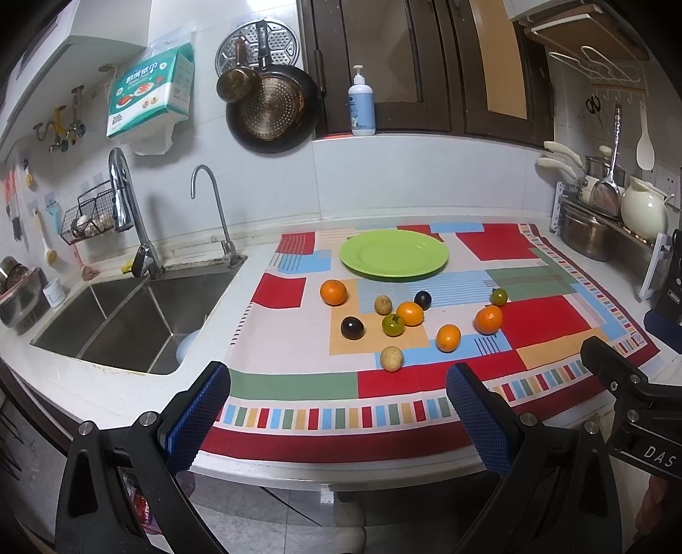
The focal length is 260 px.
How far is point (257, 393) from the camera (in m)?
0.27
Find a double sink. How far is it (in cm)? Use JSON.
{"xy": [124, 315], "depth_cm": 50.8}
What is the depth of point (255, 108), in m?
0.46
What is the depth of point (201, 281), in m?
0.59
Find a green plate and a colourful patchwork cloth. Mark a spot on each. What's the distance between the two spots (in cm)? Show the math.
Green plate: at (394, 254), depth ≈ 52.4 cm
Colourful patchwork cloth: at (541, 318), depth ≈ 31.4 cm
Offset across the image ≈ 23.2 cm
Depth offset = 52.4 - 31.4 = 21.0 cm
Straight-line distance = √(offset across the image² + depth offset²) = √(23.2² + 21.0²) = 31.3 cm
